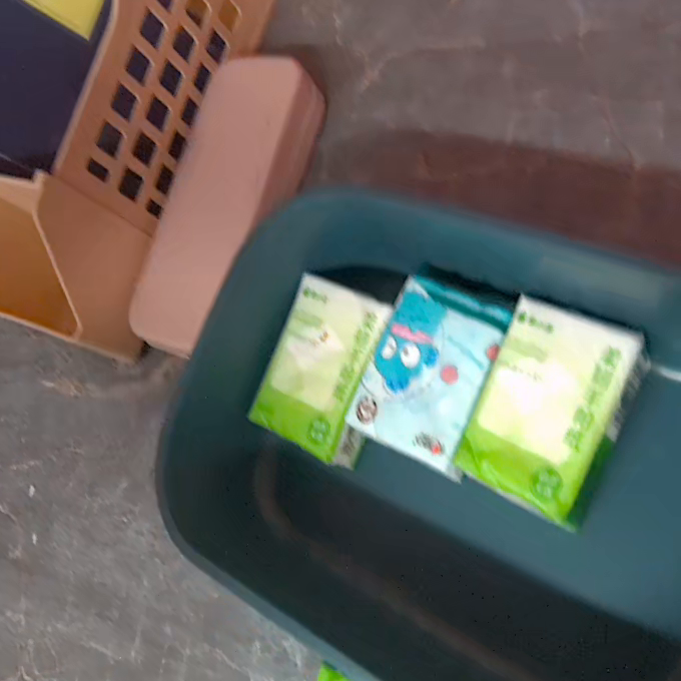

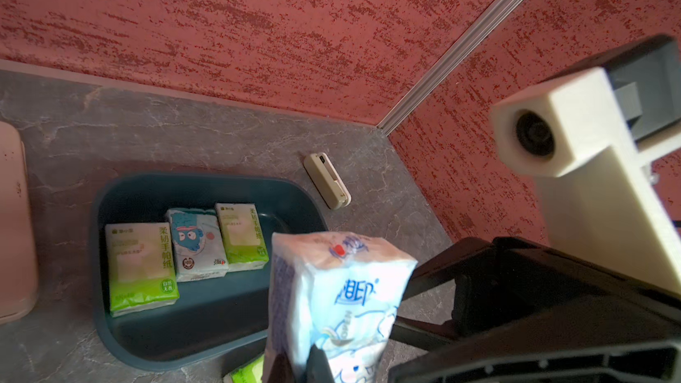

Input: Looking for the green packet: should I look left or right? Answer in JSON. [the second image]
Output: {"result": "left"}
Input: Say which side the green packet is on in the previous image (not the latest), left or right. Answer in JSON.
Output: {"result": "right"}
